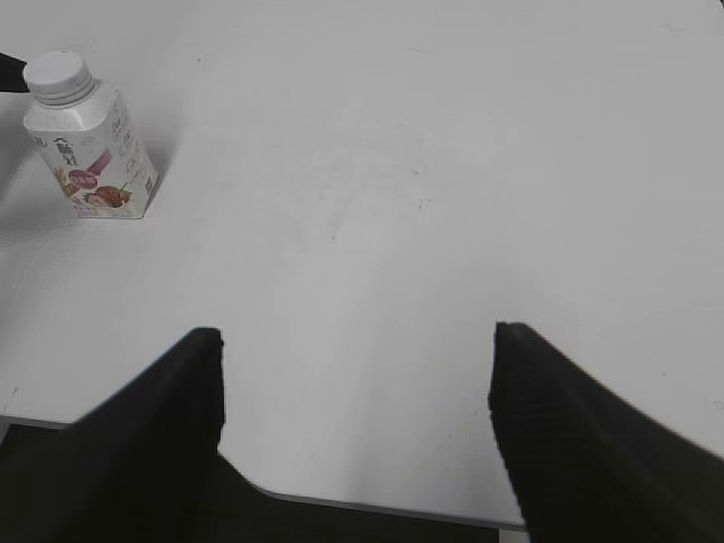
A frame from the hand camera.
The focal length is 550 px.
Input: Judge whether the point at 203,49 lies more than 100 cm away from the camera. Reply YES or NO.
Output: NO
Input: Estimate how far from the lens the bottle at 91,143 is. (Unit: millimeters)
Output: Looks like 384 mm.
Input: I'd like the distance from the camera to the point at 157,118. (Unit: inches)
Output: Roughly 20.3 in from the viewpoint.
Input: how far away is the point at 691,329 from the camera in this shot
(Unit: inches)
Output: 14.7 in.
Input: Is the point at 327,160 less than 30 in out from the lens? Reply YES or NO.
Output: YES
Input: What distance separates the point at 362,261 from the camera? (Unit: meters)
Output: Maybe 0.413 m.
